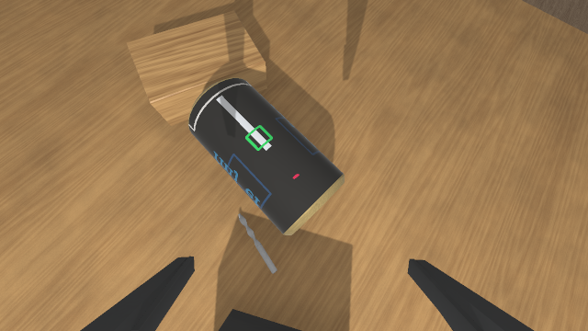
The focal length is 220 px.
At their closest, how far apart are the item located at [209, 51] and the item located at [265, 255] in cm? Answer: Approximately 11.1 cm
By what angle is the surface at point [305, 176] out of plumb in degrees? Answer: Approximately 87 deg
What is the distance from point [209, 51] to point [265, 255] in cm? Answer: Approximately 19.1 cm
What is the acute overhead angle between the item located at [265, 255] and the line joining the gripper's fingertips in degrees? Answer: Approximately 54 deg
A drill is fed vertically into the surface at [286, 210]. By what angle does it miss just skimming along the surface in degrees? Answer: Approximately 48 deg
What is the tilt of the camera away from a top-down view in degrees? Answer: Approximately 19 deg
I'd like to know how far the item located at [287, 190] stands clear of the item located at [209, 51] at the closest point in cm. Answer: Approximately 1.6 cm
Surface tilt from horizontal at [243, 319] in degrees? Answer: Approximately 90 deg
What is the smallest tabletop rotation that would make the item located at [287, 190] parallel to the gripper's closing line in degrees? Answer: Approximately 45 deg
